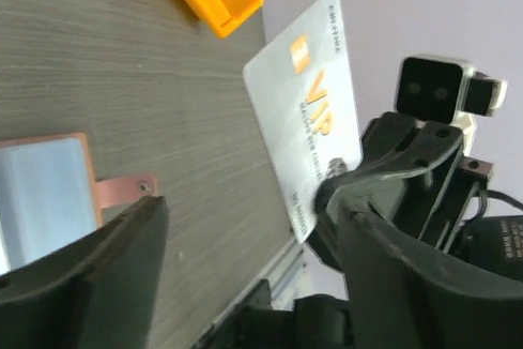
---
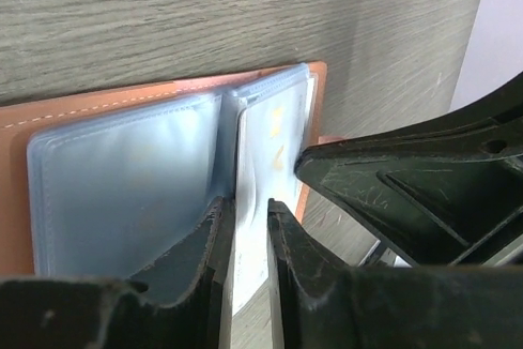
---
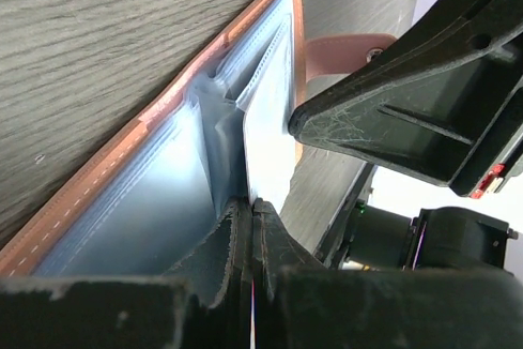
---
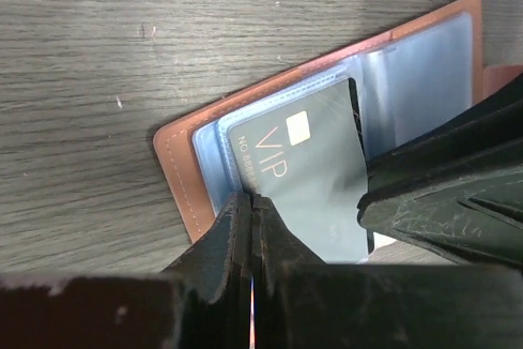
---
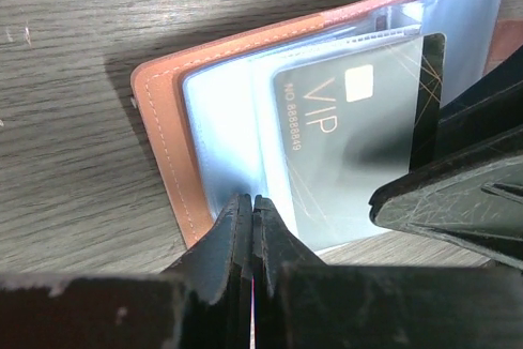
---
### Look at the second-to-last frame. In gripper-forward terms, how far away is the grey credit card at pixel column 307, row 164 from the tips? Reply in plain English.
Approximately 1.8cm.

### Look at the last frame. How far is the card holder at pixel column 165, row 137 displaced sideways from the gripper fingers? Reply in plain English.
Close to 2.5cm left.

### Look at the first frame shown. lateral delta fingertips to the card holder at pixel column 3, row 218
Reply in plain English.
Approximately 14.7cm left.

